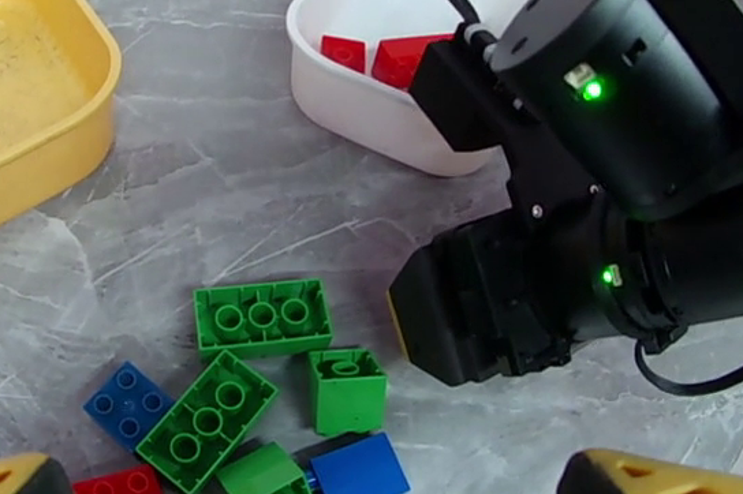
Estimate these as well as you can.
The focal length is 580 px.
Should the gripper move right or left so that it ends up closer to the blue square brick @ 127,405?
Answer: left
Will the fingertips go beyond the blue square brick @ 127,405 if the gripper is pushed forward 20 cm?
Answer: Yes.
